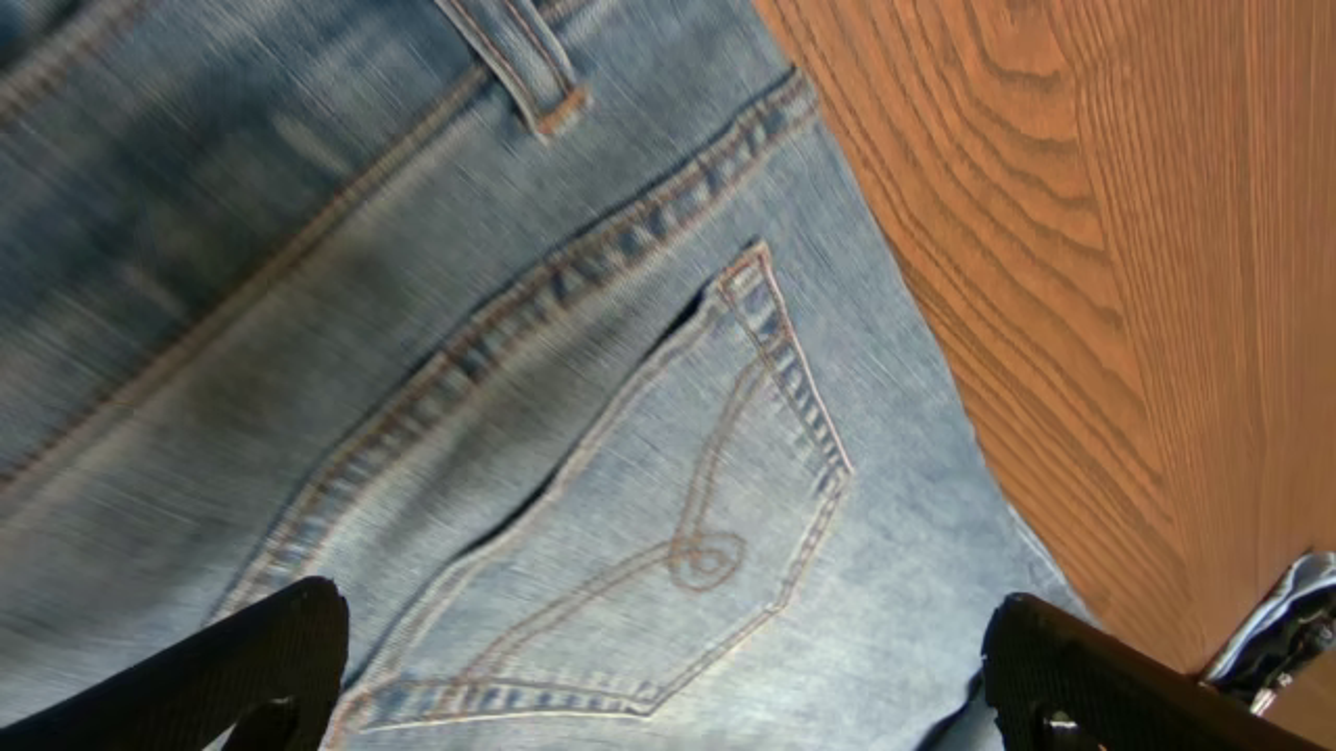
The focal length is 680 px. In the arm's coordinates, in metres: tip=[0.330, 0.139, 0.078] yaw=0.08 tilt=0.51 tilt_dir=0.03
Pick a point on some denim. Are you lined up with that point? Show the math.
Denim: pixel (470, 347)
Going straight down, the gripper lands at: (484, 365)
Offset right in the image ≈ -0.003 m
Offset up in the image ≈ 0.005 m
Image right, in the arm's axes = (cos(yaw), sin(yaw)) = (cos(0.08), sin(0.08)) = (0.997, 0.080)
Image up, in the arm's axes = (-sin(yaw), cos(yaw)) = (-0.080, 0.997)
Move = offset right × image right + offset up × image up = -0.003 × (0.997, 0.080) + 0.005 × (-0.080, 0.997) = (-0.003, 0.005) m
Goal = tip + move = (0.330, 0.139) + (-0.003, 0.005) = (0.327, 0.144) m
Distance to move = √((-0.003)² + 0.005²) = 0.006 m
Lined up (within 0.02 m)? 0.006 < 0.02, so yes
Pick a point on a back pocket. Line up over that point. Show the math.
Back pocket: pixel (648, 564)
Going straight down, the gripper lands at: (484, 365)
Offset right in the image ≈ 0.045 m
Offset up in the image ≈ -0.085 m
Image right, in the arm's axes = (cos(yaw), sin(yaw)) = (cos(0.08), sin(0.08)) = (0.997, 0.080)
Image up, in the arm's axes = (-sin(yaw), cos(yaw)) = (-0.080, 0.997)
Move = offset right × image right + offset up × image up = 0.045 × (0.997, 0.080) + (-0.085) × (-0.080, 0.997) = (0.052, -0.081) m
Goal = tip + move = (0.330, 0.139) + (0.052, -0.081) = (0.382, 0.058) m
Distance to move = √(0.052² + (-0.081)²) = 0.096 m
Lined up before moving (within 0.02 m)? 0.096 ≥ 0.02, so no
